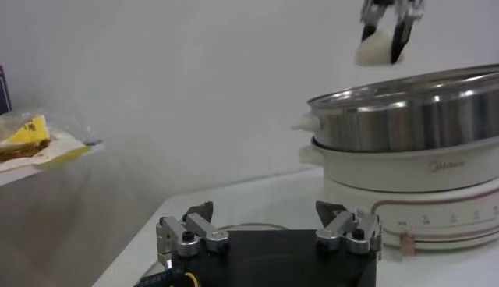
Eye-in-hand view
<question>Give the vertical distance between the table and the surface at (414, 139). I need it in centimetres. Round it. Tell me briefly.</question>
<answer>Its height is 16 cm.</answer>
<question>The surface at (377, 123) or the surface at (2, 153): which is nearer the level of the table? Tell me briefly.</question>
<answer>The surface at (377, 123) is lower.</answer>
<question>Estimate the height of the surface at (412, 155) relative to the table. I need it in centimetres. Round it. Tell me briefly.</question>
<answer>It's 14 cm up.</answer>
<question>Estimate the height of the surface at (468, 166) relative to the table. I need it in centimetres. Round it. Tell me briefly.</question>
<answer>It's 12 cm up.</answer>
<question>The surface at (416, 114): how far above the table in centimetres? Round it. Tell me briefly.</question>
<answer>It's 19 cm up.</answer>
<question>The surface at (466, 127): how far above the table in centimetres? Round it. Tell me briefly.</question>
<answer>It's 17 cm up.</answer>
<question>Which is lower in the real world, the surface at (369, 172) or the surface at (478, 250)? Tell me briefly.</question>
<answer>The surface at (478, 250) is lower.</answer>
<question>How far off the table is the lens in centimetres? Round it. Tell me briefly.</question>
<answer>It's 26 cm up.</answer>
